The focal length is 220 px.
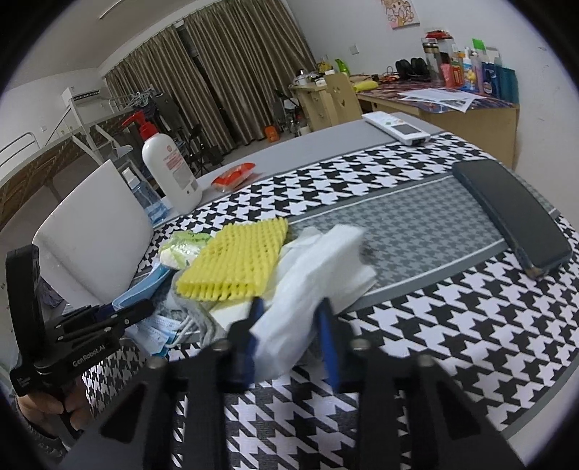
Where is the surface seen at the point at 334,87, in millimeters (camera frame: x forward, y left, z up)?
(852, -218, 768)

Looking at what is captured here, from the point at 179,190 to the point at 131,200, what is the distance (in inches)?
3.32

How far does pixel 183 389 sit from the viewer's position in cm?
6.7

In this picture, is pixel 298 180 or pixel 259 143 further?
pixel 259 143

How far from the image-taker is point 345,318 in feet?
0.440

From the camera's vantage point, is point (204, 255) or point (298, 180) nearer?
point (204, 255)

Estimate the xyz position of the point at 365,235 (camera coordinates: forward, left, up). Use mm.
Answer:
(177, -63, 9)

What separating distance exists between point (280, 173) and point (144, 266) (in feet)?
0.807

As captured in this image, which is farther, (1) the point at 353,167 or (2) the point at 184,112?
(2) the point at 184,112

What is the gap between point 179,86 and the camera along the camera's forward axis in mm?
2503

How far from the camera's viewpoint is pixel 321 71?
203.3 centimetres

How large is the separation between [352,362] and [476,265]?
12.6 centimetres

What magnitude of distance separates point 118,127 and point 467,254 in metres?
3.635

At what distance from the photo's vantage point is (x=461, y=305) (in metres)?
0.106

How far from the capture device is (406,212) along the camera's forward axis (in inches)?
7.07

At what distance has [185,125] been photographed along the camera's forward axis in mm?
2965

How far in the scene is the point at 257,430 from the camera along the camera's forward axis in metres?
0.097

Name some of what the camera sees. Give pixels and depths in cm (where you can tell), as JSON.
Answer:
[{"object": "remote", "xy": [396, 128], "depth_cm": 27.8}, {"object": "crumpled white tissue", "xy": [326, 267], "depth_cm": 12.4}, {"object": "dark phone", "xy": [514, 217]}]
